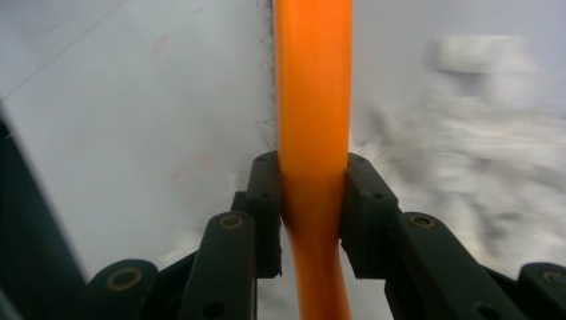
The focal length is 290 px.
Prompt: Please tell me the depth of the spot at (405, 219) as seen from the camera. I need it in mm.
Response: 72

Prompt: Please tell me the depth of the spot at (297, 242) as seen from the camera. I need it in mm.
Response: 95

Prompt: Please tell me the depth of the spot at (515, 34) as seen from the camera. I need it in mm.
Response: 144

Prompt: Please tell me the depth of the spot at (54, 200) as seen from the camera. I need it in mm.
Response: 187

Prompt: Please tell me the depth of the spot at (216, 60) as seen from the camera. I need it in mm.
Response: 172

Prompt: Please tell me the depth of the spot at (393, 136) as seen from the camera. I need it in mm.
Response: 151

